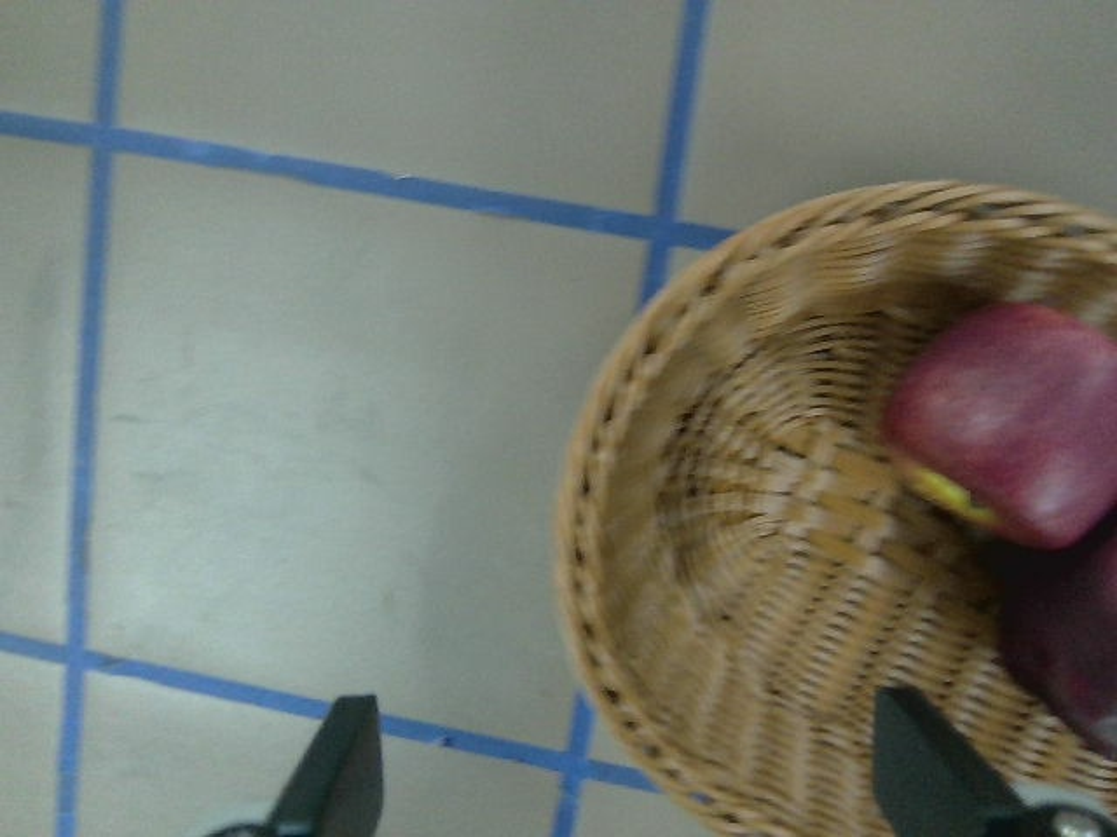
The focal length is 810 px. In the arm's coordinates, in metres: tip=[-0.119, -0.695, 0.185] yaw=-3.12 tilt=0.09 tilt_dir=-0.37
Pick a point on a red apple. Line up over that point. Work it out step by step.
Red apple: at (999, 428)
Where the gripper would land: (628, 537)
Offset right in the picture ≈ 0.117 m
Offset up in the picture ≈ 0.044 m
Picture right, in the arm's axes = (cos(yaw), sin(yaw)) = (cos(-3.12), sin(-3.12)) = (-1.000, -0.022)
Picture up, in the arm's axes = (-sin(yaw), cos(yaw)) = (0.022, -1.000)
Move = offset right × picture right + offset up × picture up = 0.117 × (-1.000, -0.022) + 0.044 × (0.022, -1.000) = (-0.116, -0.047) m
New position = tip + move = (-0.119, -0.695) + (-0.116, -0.047) = (-0.235, -0.742) m
Length of the move = √((-0.116)² + (-0.047)²) = 0.125 m
Lined up to begin with (within 0.02 m)? 0.125 ≥ 0.02, so no
